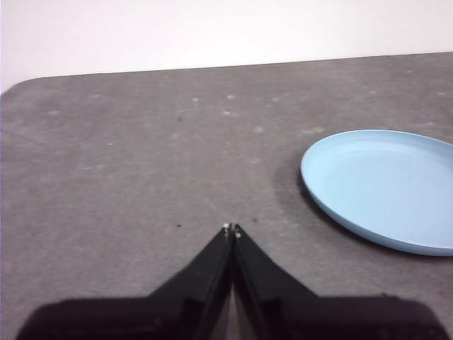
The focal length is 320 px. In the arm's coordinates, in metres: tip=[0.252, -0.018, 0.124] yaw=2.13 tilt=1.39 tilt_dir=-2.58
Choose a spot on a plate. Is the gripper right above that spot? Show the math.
Plate: pixel (386, 187)
Spot straight below the gripper: below the picture
Offset right in the picture: about 0.161 m
Offset up in the picture: about 0.184 m
Picture right, in the arm's axes = (cos(yaw), sin(yaw)) = (cos(2.13), sin(2.13)) = (-0.531, 0.848)
Picture up, in the arm's axes = (-sin(yaw), cos(yaw)) = (-0.848, -0.531)
Move = offset right * picture right + offset up * picture up = 0.161 * (-0.531, 0.848) + 0.184 * (-0.848, -0.531) = (-0.242, 0.039) m
Goal = tip + move = (0.252, -0.018) + (-0.242, 0.039) = (0.010, 0.021) m
Distance to move = sqrt((-0.242)^2 + 0.039^2) = 0.245 m
Lined up (within 0.02 m)? 0.245 >= 0.02, so no
